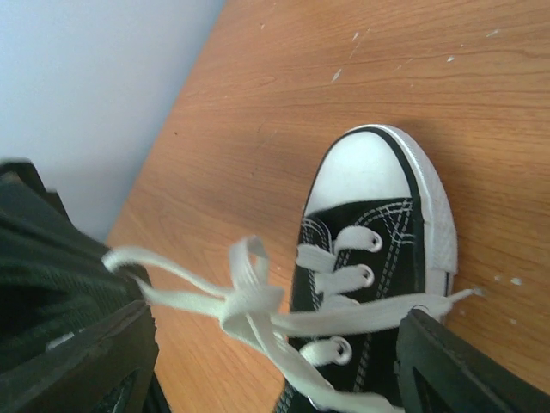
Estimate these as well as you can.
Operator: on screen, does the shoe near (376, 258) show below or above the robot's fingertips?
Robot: above
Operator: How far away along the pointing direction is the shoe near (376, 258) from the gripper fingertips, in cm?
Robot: 5.3cm
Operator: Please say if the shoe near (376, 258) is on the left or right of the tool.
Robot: right
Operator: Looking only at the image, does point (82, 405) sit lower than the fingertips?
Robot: yes
